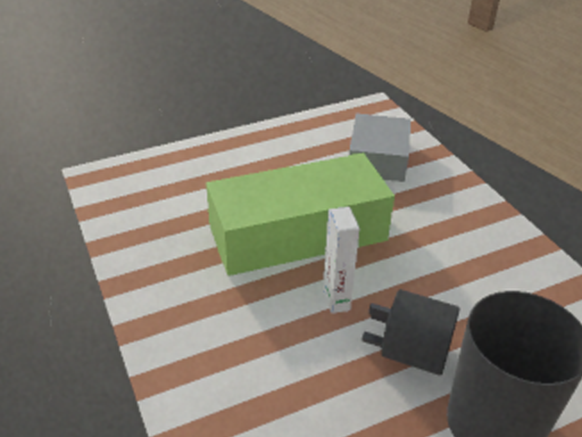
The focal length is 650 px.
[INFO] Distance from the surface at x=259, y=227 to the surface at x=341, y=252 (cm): 7.5
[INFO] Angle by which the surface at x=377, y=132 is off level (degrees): 0
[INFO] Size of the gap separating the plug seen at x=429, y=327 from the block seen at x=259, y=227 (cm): 7.7
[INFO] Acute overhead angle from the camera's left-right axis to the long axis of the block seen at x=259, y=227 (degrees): 19
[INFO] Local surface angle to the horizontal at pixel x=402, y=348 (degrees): 90
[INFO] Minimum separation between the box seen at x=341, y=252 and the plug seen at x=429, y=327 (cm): 1.8
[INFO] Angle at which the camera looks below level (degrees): 41
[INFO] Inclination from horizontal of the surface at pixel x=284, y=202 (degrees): 0
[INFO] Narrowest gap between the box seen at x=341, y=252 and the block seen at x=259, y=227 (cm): 3.8
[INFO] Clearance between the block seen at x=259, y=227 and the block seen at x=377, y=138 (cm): 2.9
